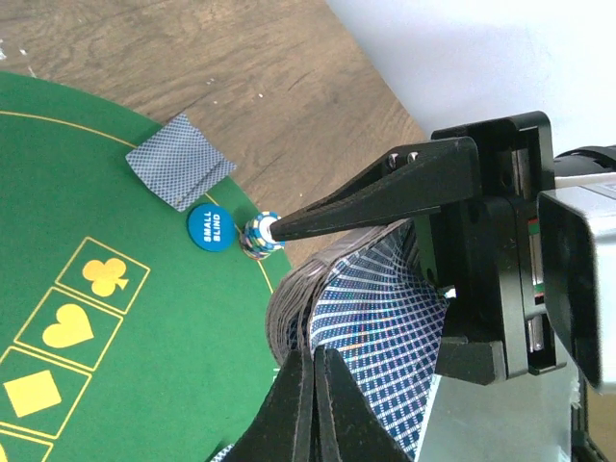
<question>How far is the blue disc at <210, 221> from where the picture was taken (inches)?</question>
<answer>14.5 in</answer>
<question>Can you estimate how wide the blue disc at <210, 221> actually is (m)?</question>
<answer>0.046 m</answer>
